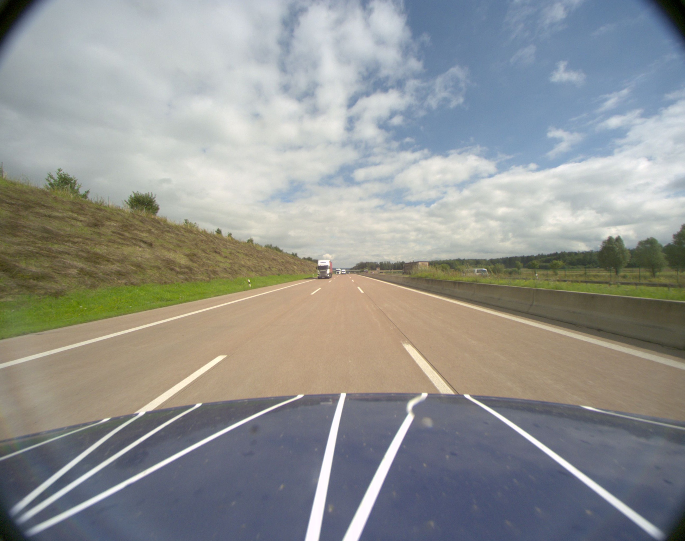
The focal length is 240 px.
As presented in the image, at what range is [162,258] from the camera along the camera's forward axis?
23.0 m

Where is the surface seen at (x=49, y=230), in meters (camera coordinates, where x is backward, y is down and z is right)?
(-16.01, -2.83, -19.59)

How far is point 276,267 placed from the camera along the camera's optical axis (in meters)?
57.1

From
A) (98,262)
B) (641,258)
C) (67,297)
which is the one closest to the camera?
(67,297)

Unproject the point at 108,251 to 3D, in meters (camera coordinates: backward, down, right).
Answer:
(-18.31, -1.62, -17.94)

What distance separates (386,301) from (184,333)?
8.70 meters

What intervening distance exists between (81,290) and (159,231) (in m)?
19.4

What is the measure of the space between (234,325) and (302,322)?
220 centimetres

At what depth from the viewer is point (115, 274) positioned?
1623 centimetres

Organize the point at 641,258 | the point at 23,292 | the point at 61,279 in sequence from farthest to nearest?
the point at 641,258, the point at 61,279, the point at 23,292

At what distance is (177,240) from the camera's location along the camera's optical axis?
30.8m

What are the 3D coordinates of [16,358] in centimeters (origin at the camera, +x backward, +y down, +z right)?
(-526, 186, -715)

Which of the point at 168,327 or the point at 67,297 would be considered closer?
the point at 168,327

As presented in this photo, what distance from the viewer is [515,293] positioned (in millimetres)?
8444

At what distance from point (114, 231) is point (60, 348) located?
73.5ft

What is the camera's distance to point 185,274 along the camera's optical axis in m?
22.9

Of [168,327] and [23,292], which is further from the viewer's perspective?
[23,292]

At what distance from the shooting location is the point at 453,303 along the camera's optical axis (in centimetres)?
1128

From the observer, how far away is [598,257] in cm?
6701

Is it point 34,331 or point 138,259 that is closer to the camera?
point 34,331

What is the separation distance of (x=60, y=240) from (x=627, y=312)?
27.0m

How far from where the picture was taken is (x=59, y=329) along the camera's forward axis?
25.3 ft

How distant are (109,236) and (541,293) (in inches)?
1170
